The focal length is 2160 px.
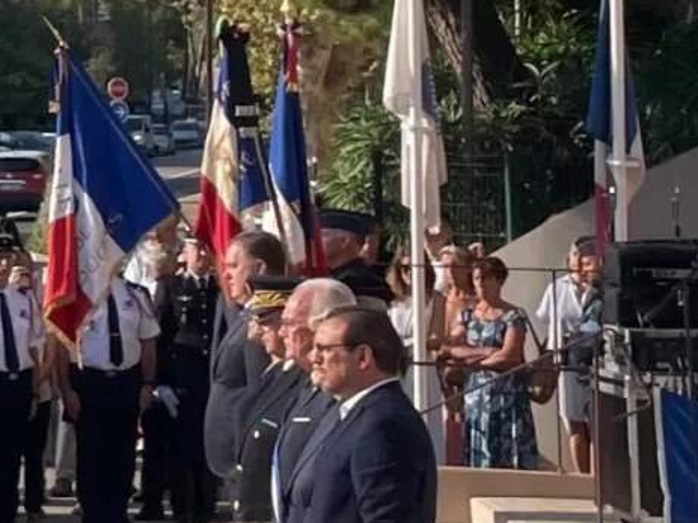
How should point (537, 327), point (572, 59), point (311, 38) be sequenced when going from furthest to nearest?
point (311, 38)
point (572, 59)
point (537, 327)

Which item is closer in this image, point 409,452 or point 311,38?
point 409,452

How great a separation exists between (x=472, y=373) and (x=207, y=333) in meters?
1.94

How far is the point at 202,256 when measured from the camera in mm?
14491

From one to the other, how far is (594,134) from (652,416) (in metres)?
5.58

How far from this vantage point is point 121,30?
74.8 m

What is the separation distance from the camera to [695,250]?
10.9 m

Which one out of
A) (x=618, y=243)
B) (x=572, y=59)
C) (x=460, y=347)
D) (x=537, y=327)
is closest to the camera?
(x=618, y=243)

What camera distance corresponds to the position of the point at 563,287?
14.4m

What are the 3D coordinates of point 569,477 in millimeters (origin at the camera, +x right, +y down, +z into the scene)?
(1320, 1293, 12935)

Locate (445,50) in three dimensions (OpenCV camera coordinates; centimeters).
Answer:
(93, -204, 2088)

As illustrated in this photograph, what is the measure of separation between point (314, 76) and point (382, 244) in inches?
307

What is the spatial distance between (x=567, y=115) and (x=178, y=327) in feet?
24.6

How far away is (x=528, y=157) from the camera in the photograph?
2053cm

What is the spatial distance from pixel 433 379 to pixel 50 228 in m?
2.58

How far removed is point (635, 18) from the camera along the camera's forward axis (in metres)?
21.1

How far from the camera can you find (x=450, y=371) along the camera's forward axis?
1354 cm

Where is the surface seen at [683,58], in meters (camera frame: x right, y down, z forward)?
(3.13, -1.90, 20.22)

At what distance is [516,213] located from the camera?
20.6m

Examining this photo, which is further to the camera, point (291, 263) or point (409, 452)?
point (291, 263)

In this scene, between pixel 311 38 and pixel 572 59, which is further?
pixel 311 38

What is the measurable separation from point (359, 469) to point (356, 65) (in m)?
22.1

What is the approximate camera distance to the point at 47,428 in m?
14.6
